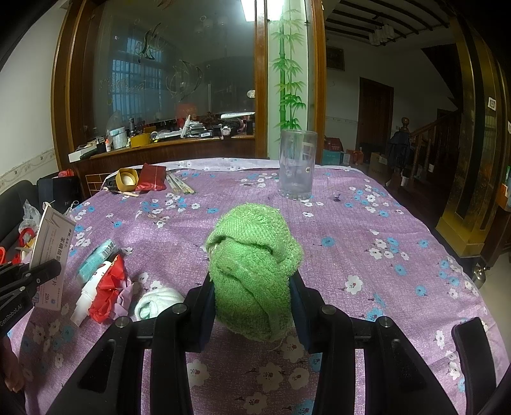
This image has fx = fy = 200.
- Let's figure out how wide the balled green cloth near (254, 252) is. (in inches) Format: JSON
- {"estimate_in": 1.8}
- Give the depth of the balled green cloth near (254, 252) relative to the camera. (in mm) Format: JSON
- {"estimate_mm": 98}
